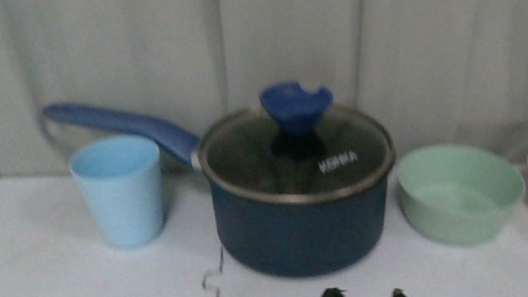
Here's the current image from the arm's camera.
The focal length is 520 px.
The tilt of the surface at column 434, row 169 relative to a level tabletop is 66 deg.
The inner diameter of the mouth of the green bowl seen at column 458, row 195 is 109 millimetres.
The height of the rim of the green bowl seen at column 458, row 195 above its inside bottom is 42 millimetres.
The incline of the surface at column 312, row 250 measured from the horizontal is 84 deg.
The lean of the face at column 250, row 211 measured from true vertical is 8 deg.
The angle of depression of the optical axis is 29 deg.
